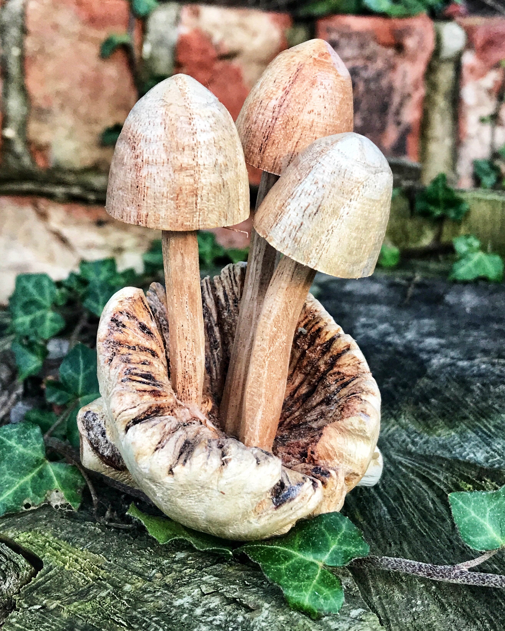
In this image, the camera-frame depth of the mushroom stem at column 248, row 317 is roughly 12.8 inches.
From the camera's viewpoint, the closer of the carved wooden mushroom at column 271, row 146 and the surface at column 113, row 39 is the carved wooden mushroom at column 271, row 146.
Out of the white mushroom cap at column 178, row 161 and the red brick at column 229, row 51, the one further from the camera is the red brick.
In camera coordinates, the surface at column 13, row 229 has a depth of 20.6 inches.
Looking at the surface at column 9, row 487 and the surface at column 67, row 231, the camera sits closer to the surface at column 9, row 487.
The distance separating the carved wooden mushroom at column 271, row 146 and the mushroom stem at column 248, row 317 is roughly 2.6 inches.
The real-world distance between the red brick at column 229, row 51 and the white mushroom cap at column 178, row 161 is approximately 9.8 inches.
